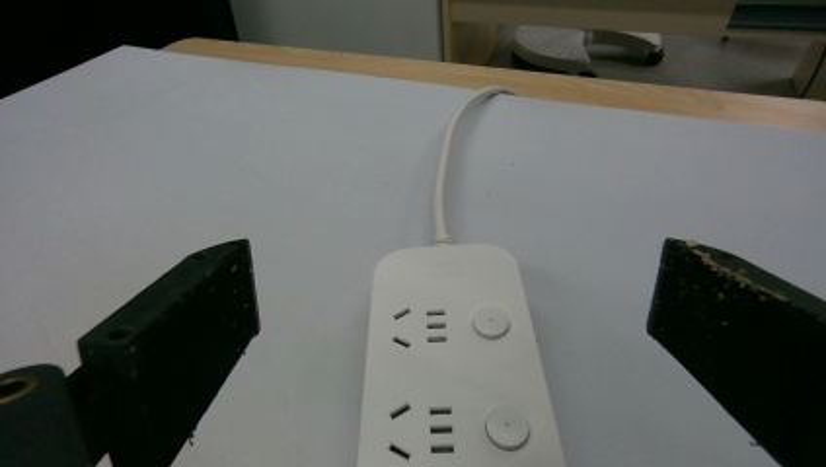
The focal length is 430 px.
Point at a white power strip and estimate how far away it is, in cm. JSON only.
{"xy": [456, 411], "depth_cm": 14.6}
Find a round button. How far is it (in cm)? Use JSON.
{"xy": [505, 423], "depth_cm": 14.0}
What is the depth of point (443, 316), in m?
0.175
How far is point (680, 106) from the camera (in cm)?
36.9
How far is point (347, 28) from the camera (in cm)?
138.9
